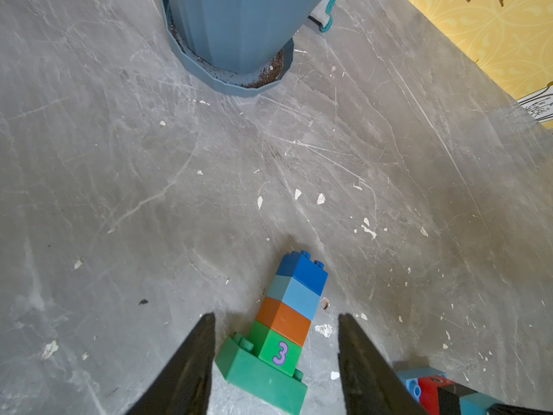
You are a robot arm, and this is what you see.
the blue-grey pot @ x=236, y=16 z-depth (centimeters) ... 17.1
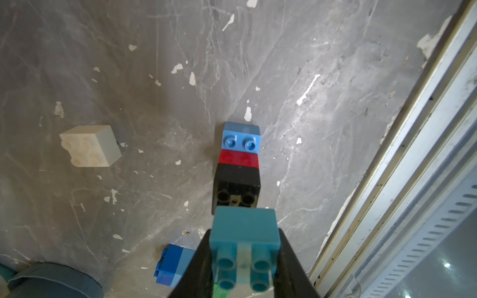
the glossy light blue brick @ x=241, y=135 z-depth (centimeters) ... 13.3
